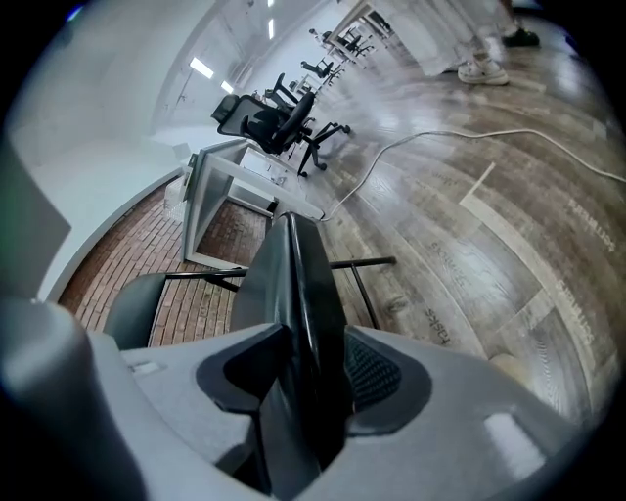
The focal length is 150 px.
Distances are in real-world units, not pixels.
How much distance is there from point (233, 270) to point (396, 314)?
489 mm

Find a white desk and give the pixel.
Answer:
(235, 186)

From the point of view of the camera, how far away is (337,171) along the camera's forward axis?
3.112ft

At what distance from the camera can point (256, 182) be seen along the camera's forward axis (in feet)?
2.230

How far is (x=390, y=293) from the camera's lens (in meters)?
0.437

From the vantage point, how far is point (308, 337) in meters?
0.093

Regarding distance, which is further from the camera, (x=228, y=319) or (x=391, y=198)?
(x=228, y=319)

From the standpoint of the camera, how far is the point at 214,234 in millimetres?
1222

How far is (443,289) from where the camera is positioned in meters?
0.314

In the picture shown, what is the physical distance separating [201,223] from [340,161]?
44.28 inches

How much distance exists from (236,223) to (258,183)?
3.368 feet

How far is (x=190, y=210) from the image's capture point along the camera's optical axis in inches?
25.55

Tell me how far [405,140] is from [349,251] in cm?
61.2

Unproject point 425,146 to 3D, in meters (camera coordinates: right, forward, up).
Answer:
(0.456, 0.446, 0.438)

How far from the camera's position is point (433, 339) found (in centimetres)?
28.9

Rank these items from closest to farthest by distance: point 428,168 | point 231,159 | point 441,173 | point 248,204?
1. point 441,173
2. point 428,168
3. point 231,159
4. point 248,204

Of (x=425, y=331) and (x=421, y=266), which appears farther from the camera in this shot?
(x=421, y=266)

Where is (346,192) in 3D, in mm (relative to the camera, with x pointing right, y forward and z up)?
(176, 798, 341)
